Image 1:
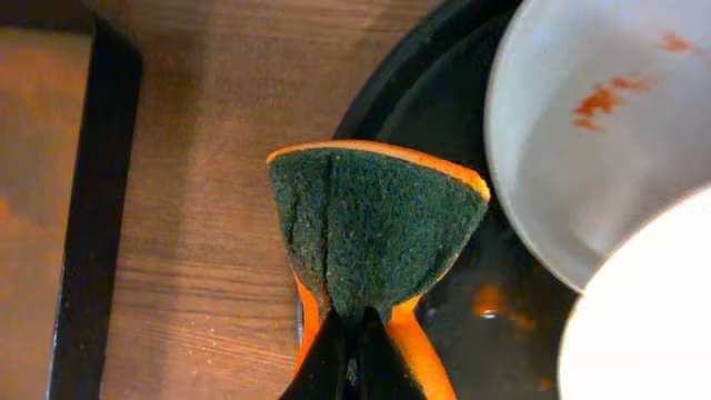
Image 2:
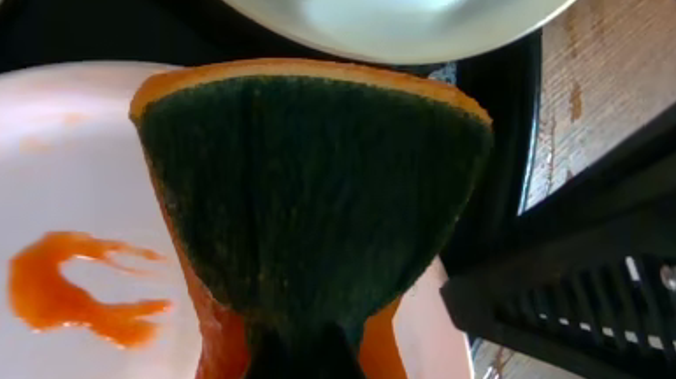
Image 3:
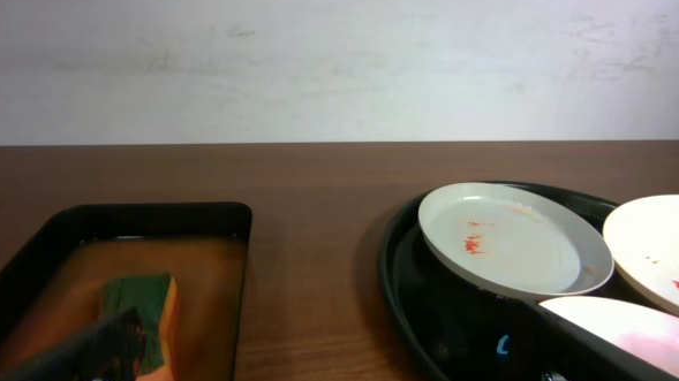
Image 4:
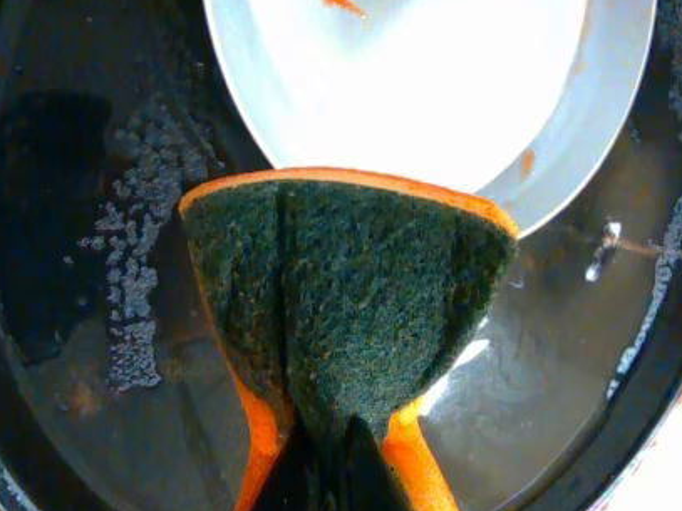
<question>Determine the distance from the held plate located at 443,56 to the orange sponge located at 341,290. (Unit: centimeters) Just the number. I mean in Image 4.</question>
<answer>15.2</answer>
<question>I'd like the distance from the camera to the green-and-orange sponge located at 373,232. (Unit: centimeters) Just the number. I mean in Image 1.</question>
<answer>8.7</answer>
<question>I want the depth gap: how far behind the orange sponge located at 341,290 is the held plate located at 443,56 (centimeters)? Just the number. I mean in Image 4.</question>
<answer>12.4</answer>
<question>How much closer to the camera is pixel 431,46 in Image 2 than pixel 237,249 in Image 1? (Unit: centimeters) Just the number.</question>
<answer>3.7</answer>
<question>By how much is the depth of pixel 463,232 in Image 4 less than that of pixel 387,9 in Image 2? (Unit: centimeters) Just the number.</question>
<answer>9.3</answer>
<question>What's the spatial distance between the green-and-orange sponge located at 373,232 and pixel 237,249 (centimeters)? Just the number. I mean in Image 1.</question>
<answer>14.3</answer>
